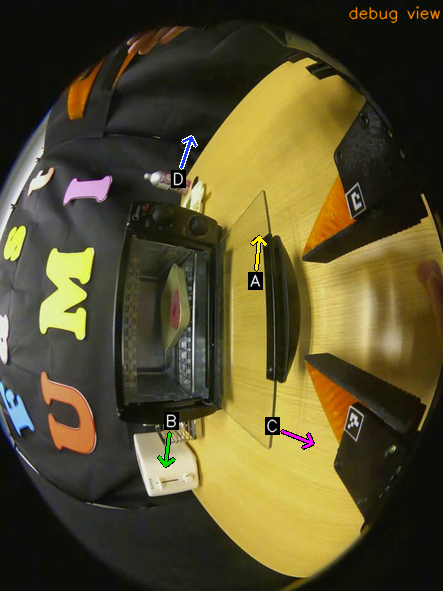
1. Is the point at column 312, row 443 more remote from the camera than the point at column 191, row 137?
No.
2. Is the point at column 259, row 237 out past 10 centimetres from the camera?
Yes.
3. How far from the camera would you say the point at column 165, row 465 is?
28.1 centimetres.
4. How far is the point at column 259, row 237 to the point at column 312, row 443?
24.8 centimetres.
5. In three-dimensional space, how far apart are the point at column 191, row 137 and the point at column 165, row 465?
129.7 centimetres.
